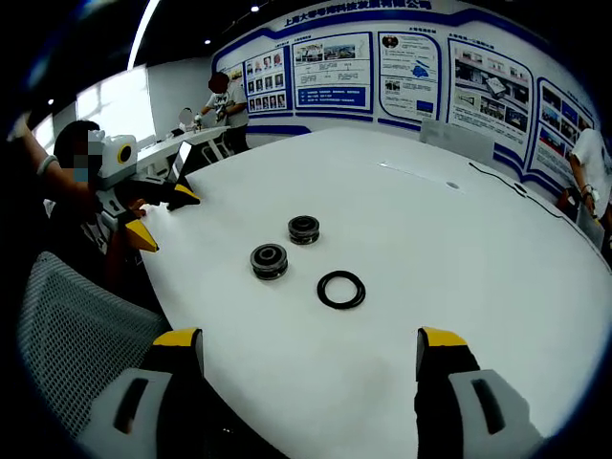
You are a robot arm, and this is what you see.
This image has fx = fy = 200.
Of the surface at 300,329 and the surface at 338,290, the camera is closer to the surface at 300,329.
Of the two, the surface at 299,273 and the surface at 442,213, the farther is the surface at 442,213.
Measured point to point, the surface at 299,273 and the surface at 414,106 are 222 cm apart.
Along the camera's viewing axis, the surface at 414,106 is 157 cm out.
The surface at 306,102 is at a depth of 230 cm.
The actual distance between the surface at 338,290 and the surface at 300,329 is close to 6 cm.
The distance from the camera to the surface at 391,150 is 66 cm.
